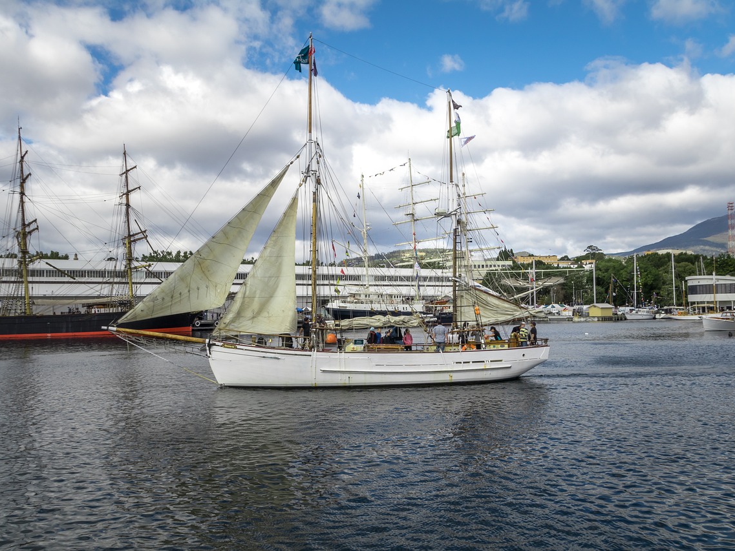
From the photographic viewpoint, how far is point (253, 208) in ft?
84.0

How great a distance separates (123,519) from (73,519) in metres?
1.14

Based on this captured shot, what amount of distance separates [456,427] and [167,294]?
14589 millimetres

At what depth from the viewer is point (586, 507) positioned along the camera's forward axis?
11.8 m

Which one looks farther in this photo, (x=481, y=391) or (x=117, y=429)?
(x=481, y=391)

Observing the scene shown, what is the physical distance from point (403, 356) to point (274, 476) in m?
13.7

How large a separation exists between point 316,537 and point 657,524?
7212 millimetres

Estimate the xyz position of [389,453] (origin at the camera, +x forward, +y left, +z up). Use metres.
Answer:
(15.99, -0.68, -5.54)

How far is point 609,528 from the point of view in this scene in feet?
35.3

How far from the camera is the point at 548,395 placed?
25753 mm

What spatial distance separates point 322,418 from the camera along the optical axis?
67.8 ft

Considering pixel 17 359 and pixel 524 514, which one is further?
pixel 17 359

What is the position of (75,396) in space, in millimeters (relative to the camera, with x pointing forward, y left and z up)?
(27597, 15577, -6452)

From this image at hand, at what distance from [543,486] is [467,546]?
3.92 meters

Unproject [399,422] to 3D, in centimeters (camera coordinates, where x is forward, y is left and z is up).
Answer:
(1986, -122, -569)

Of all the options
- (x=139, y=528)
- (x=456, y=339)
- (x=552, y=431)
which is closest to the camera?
(x=139, y=528)

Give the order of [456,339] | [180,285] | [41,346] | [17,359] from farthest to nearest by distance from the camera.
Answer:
[41,346] > [17,359] > [456,339] > [180,285]

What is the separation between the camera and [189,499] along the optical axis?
12.7 meters

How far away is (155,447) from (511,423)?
12.9m

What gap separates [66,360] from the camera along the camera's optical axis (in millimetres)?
44934

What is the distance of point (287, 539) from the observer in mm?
10528

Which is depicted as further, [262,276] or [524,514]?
[262,276]

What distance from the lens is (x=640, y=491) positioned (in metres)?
12.6
